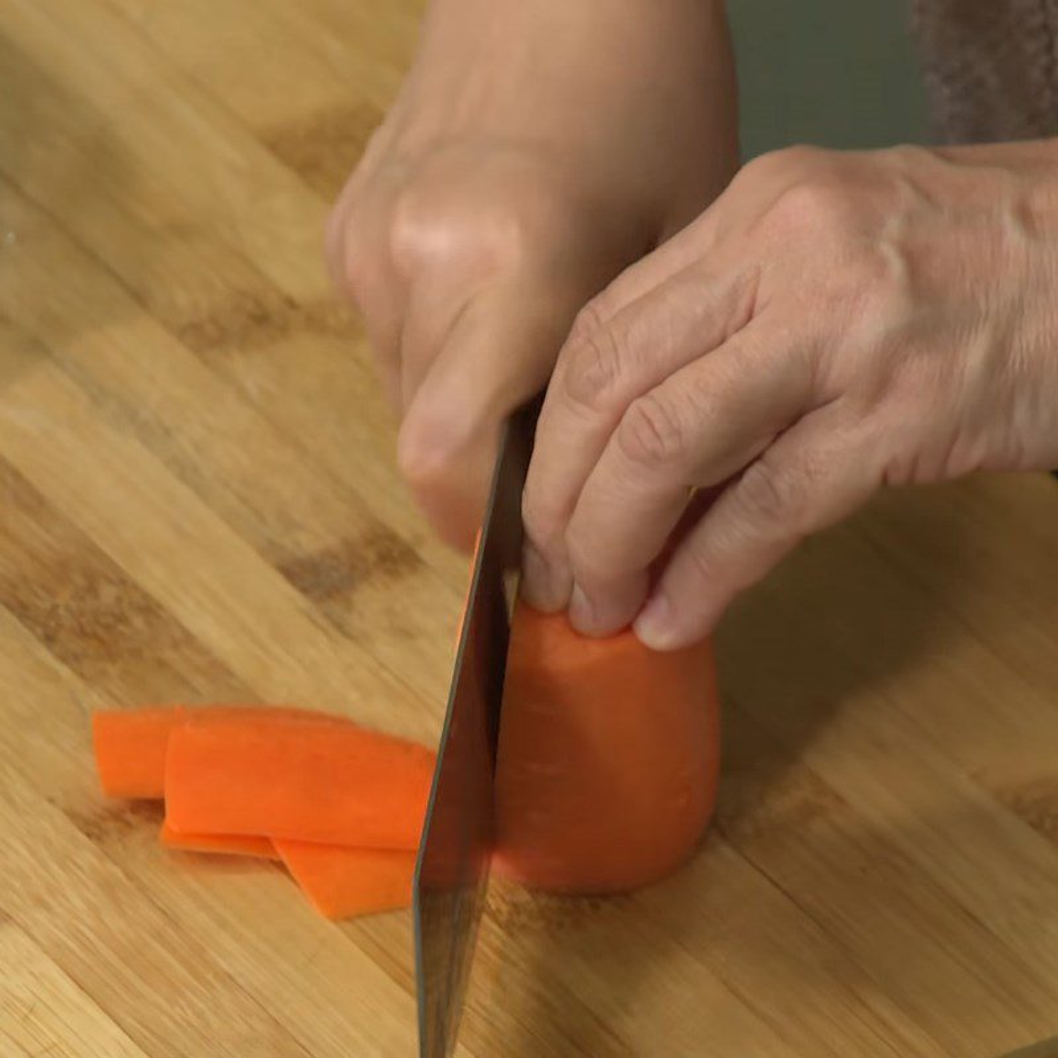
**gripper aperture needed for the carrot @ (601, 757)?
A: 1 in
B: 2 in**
B: 2 in

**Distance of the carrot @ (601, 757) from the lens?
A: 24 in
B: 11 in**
A: 24 in

